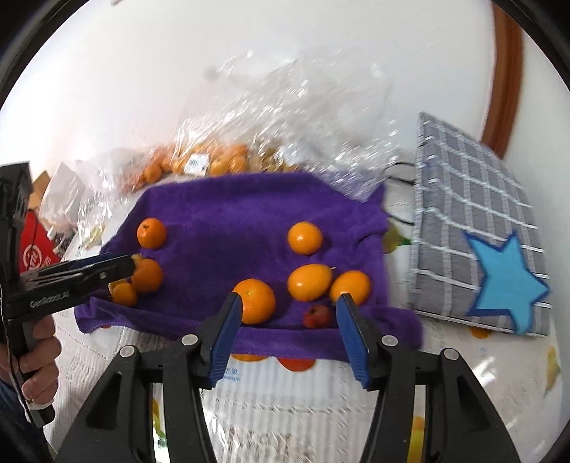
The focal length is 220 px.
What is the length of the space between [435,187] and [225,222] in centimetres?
27.1

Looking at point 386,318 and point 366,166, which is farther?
point 366,166

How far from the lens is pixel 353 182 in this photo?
243 millimetres

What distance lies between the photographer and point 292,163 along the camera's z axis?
1.034 feet

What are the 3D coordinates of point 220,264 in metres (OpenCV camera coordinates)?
(-0.076, 0.025, 0.237)

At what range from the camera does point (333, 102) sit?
0.239 metres

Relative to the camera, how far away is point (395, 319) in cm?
14.6

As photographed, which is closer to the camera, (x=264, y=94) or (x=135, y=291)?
(x=135, y=291)

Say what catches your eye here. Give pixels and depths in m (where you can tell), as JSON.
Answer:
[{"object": "purple towel", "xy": [228, 221], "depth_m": 0.279}, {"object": "red box", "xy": [32, 249]}, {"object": "orange", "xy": [255, 301], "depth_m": 0.177}, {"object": "small red fruit", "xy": [315, 315], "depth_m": 0.171}, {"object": "blue star", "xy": [477, 242], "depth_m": 0.195}, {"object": "white patterned tablecloth", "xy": [285, 398], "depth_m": 0.149}]

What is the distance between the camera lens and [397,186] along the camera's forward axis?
29.8 centimetres

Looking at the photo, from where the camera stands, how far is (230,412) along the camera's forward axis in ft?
0.462

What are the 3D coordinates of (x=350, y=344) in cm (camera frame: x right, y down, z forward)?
(2.7, 4.5, 8.7)

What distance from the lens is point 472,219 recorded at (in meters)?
0.212

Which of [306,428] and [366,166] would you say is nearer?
[306,428]

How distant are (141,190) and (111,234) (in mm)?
116

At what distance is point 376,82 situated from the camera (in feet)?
0.549

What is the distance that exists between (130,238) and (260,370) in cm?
25.1

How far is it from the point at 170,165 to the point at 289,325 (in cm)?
39.2
